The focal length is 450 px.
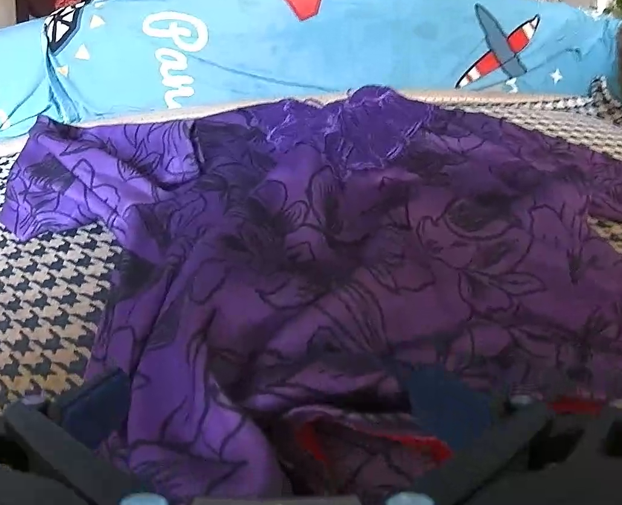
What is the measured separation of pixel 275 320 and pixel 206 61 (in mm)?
447

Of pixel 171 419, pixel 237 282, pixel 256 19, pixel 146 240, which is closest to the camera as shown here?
pixel 171 419

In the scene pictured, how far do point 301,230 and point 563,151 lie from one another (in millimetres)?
340

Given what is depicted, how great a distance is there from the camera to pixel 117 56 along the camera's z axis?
0.509 meters

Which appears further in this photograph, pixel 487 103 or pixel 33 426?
pixel 487 103

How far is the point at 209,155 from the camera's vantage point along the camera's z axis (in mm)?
401

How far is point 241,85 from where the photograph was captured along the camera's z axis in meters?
0.560

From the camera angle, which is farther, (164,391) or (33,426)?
(164,391)

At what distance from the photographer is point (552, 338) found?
0.235 meters

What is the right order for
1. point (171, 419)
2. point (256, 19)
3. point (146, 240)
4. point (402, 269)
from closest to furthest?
1. point (171, 419)
2. point (402, 269)
3. point (146, 240)
4. point (256, 19)

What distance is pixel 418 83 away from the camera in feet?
1.960

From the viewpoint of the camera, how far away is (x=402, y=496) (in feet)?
0.206

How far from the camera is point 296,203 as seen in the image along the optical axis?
0.327 metres

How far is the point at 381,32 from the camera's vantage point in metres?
0.567

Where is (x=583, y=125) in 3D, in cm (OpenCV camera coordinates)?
(39.8, -18.6, 54.9)

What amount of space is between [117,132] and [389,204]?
0.247 metres

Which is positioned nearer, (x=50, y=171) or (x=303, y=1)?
(x=50, y=171)

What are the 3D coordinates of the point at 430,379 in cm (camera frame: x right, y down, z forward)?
(3.4, 3.6, 12.2)

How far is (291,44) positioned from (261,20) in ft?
0.171

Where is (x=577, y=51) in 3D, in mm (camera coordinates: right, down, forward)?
(459, -343, 616)

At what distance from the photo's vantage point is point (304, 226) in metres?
0.309

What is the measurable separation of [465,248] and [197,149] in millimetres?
227
